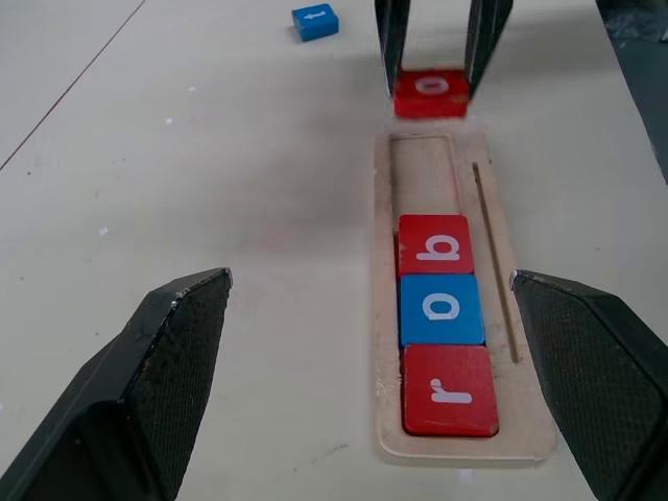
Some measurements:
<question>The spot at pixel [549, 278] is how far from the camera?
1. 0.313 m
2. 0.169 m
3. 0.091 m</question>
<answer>3</answer>
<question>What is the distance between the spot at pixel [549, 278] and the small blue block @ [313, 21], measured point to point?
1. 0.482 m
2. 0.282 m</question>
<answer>2</answer>
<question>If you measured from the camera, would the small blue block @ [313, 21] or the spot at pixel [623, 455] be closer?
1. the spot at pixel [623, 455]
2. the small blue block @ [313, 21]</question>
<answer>1</answer>
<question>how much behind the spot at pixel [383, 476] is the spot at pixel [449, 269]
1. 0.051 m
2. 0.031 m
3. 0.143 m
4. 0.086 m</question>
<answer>2</answer>
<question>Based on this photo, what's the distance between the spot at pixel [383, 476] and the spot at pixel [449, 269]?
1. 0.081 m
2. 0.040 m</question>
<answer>1</answer>
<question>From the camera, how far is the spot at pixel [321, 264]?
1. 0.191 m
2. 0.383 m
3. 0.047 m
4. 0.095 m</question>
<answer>1</answer>
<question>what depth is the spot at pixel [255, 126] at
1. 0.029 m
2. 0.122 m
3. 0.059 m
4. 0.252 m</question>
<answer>4</answer>
